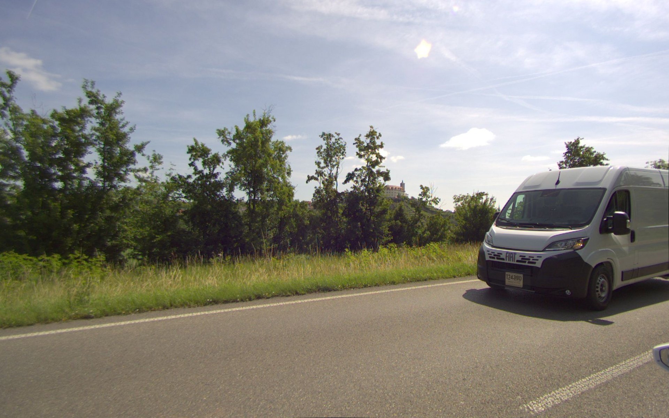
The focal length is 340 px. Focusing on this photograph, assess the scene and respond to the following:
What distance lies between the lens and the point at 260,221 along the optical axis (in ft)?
70.9

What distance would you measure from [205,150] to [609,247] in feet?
65.7

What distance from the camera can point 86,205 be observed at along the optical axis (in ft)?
51.0

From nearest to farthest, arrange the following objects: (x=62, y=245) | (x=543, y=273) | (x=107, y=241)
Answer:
(x=543, y=273) → (x=62, y=245) → (x=107, y=241)

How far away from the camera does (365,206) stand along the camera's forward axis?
26272mm

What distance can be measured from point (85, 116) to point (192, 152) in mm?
5629

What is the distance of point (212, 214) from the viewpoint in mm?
19426

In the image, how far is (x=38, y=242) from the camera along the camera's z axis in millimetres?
15266

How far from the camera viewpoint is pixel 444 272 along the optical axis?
868 cm

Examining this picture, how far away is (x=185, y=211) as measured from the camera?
785 inches

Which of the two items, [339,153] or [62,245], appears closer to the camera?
[62,245]

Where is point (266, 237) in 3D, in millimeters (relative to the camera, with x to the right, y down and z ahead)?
(-4282, 1516, 20756)

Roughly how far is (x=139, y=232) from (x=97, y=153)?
14.4ft

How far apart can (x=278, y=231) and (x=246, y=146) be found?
248 inches

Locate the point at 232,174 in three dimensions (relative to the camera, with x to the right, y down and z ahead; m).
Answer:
(-5.98, -2.04, 19.62)

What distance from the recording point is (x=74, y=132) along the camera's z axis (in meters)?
16.0

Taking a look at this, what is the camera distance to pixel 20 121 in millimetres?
15537

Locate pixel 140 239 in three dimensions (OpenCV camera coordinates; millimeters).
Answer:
(-10520, 1436, 18354)

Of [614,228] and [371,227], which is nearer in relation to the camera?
[614,228]

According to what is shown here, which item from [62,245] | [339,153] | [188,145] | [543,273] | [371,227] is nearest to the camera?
[543,273]

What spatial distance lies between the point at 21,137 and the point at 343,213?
58.5ft

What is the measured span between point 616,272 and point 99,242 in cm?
1880

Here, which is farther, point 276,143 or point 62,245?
point 276,143
